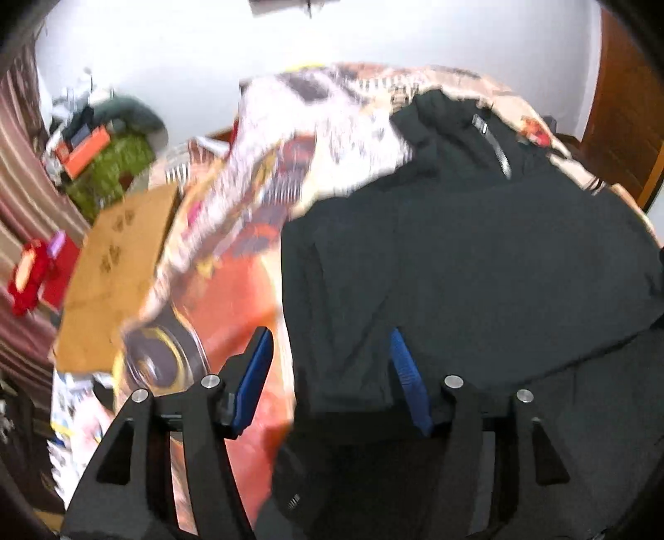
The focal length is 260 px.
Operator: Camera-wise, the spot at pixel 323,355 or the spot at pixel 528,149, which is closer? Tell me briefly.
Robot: The spot at pixel 323,355 is closer.
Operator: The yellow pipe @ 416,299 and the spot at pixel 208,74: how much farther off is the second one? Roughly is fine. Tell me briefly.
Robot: I'd need a view that shows the yellow pipe, and this one doesn't.
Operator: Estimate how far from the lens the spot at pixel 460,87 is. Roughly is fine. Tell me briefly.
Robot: It's about 44 cm away.
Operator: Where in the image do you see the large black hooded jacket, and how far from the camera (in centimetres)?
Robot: 477,258, 19 cm
